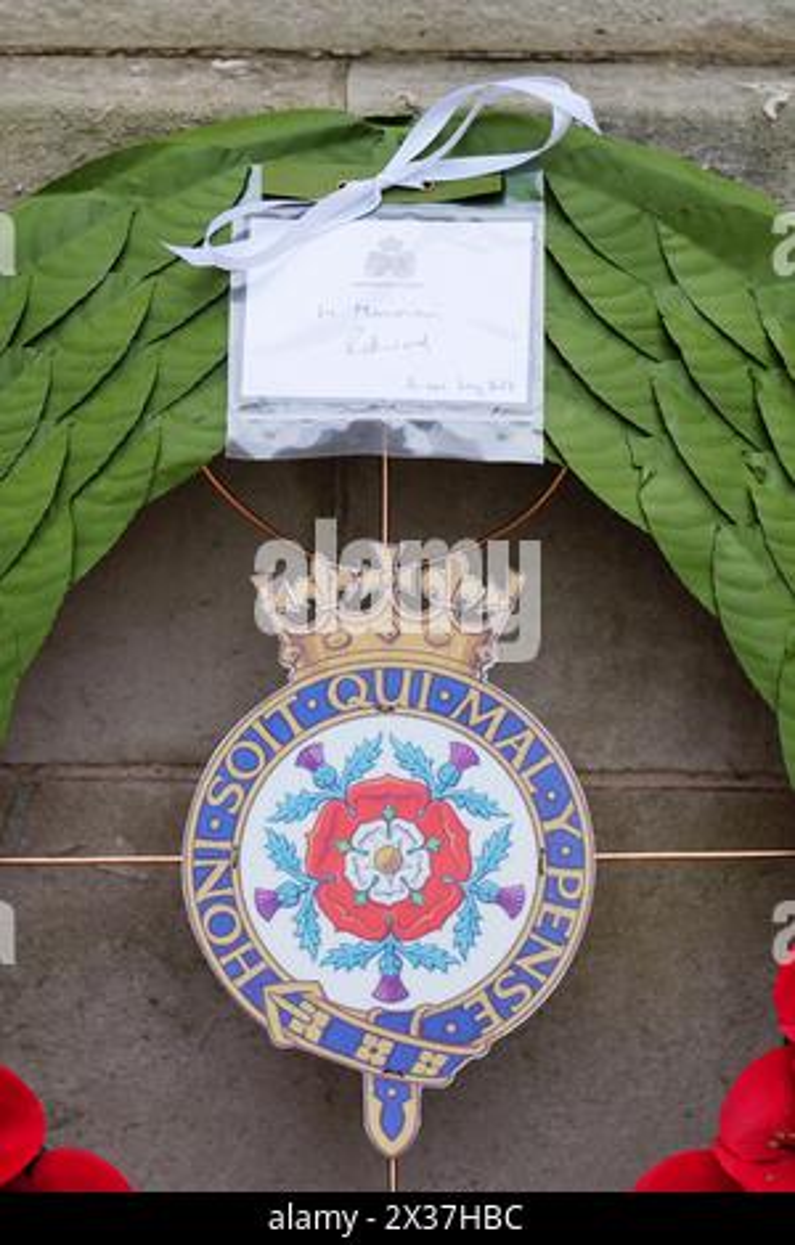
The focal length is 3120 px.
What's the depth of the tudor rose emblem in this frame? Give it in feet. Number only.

3.9

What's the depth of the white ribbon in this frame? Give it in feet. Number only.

4.0

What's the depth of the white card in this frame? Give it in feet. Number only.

4.0

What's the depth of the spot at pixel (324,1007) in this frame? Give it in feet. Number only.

3.9

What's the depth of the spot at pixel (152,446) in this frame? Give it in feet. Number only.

4.0

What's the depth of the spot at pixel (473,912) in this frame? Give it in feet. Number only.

3.9

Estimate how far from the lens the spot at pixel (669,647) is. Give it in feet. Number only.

4.1

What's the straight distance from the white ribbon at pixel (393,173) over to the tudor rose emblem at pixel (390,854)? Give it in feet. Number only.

0.9

